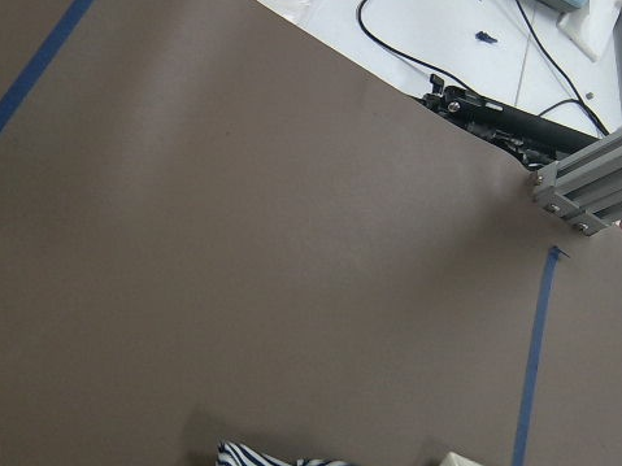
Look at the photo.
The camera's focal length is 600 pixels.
Operator: Which is closest to the camera between the spot at (534, 418) and the spot at (95, 157)?
Robot: The spot at (95, 157).
Operator: Length of the straight line joining the spot at (416, 233) and the spot at (534, 418)?
Robot: 15.8 cm.
Operator: Tell me the distance from the viewpoint to the spot at (136, 34).
Robot: 40.0 cm.
Operator: How much farther into the scene does the spot at (459, 283) lie than the spot at (200, 353)?
Robot: 10.1 cm.
Operator: How far off is the spot at (416, 233) from whoever took this picture?
Robot: 44.7 cm.
Operator: Give me the depth of the spot at (136, 83).
Robot: 38.8 cm.
